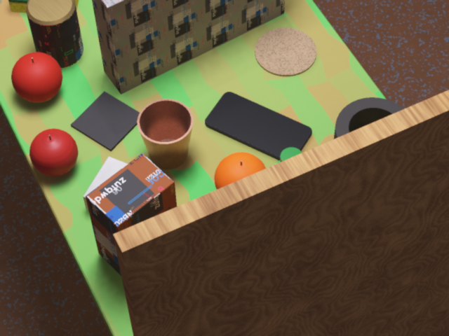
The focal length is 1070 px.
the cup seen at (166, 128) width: 0.07m
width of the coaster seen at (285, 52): 0.10m
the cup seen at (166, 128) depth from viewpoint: 1.57m
